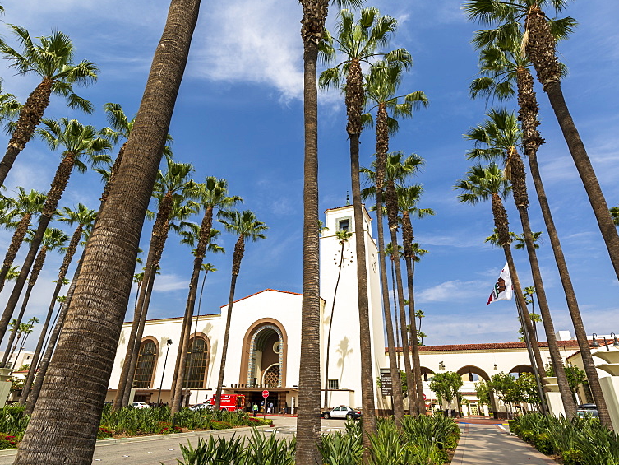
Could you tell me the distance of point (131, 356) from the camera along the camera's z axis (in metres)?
20.6

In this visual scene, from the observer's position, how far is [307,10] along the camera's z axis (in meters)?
9.47

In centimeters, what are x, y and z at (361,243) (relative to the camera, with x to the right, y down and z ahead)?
(166, 36, 1214)

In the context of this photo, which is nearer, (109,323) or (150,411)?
(109,323)

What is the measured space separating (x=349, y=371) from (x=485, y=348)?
1711 cm

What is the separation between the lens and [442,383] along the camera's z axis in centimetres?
3928

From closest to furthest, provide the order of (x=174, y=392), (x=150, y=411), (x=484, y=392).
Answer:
(x=150, y=411) < (x=174, y=392) < (x=484, y=392)

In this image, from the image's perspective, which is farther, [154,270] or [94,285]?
[154,270]

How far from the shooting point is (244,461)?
5871 mm

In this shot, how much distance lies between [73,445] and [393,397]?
12.7 metres

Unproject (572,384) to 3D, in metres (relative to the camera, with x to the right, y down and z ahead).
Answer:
(22.68, 13.17, 32.50)

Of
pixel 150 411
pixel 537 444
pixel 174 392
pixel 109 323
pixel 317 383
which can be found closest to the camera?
pixel 109 323

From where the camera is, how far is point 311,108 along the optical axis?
27.3 feet

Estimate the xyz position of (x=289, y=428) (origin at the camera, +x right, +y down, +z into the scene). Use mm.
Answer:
(-1371, 13419, 25398)

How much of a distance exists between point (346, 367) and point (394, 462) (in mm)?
35802

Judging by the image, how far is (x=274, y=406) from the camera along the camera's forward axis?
4139 cm

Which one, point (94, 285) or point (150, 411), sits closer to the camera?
point (94, 285)

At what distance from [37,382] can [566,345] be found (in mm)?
48546

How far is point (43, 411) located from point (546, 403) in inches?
917

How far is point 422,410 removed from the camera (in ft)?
70.1

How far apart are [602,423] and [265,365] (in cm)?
3887

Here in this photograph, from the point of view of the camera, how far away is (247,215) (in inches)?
1146

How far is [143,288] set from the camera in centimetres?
2186
